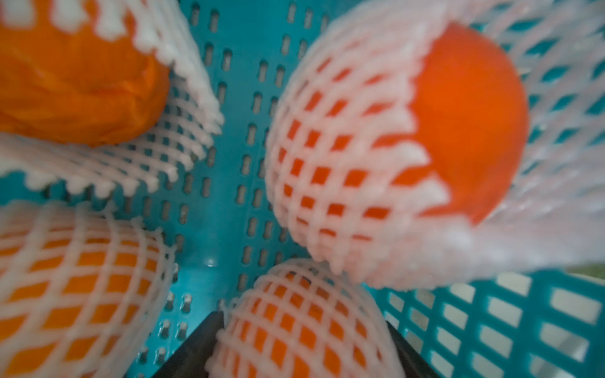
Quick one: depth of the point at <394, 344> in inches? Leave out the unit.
2.9
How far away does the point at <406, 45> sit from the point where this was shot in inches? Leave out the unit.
1.9
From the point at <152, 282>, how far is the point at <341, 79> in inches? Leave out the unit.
3.8
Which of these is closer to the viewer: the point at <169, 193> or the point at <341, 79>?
point at <341, 79>
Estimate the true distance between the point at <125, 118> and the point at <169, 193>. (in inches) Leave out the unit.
1.8
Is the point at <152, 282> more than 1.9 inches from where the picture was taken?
yes
